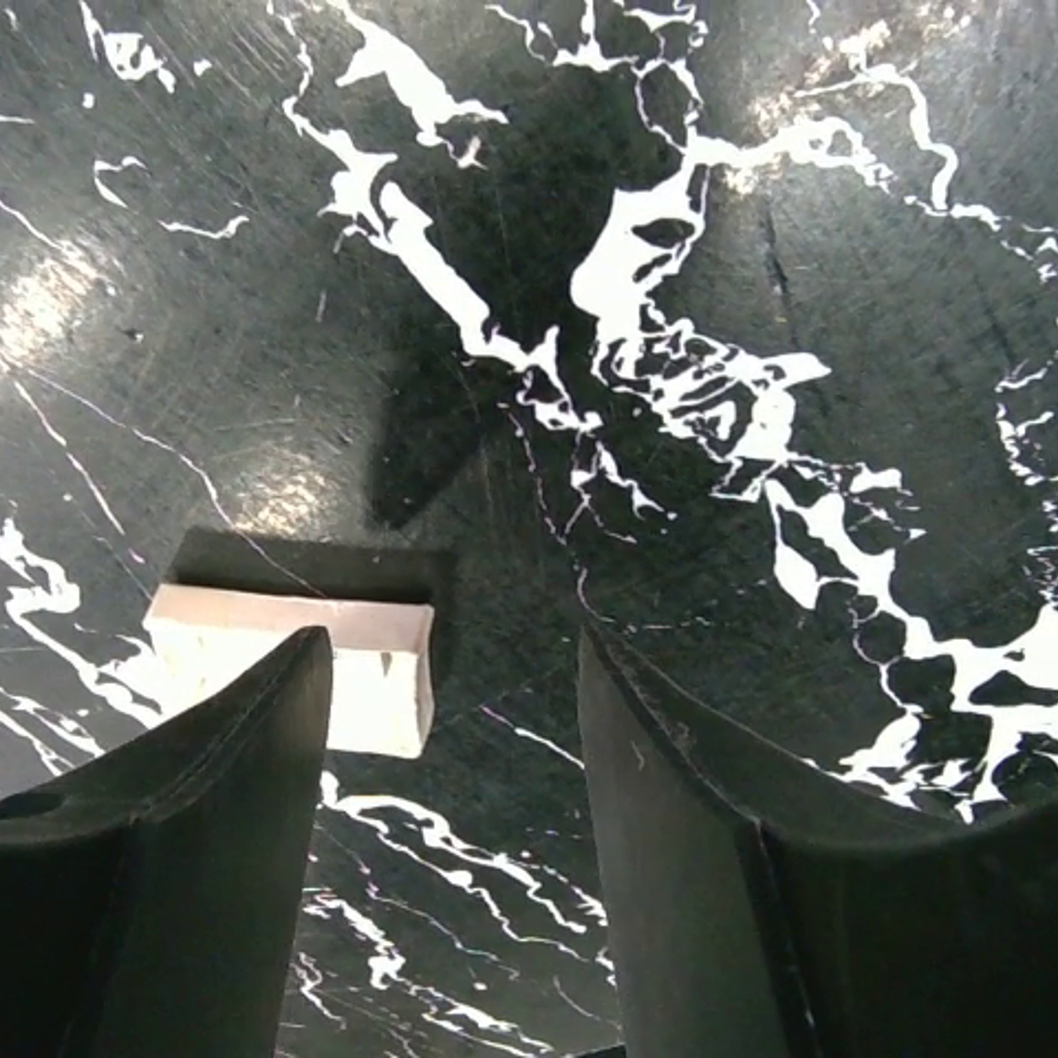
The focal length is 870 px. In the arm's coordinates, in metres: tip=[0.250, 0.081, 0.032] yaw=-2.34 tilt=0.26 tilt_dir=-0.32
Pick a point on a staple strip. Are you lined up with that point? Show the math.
Staple strip: pixel (375, 688)
Where the gripper would land: (466, 576)
Gap right in the image ≈ -0.015 m
Gap up in the image ≈ -0.016 m
Image right, in the arm's axes = (cos(yaw), sin(yaw)) = (cos(-2.34), sin(-2.34)) = (-0.696, -0.718)
Image up, in the arm's axes = (-sin(yaw), cos(yaw)) = (0.718, -0.696)
Move = gap right × image right + gap up × image up = -0.015 × (-0.696, -0.718) + (-0.016) × (0.718, -0.696) = (-0.001, 0.022) m
Goal = tip + move = (0.250, 0.081) + (-0.001, 0.022) = (0.249, 0.103) m
Length of the move = √((-0.001)² + 0.022²) = 0.022 m
Lined up (within 0.02 m)? 0.022 ≥ 0.02, so no
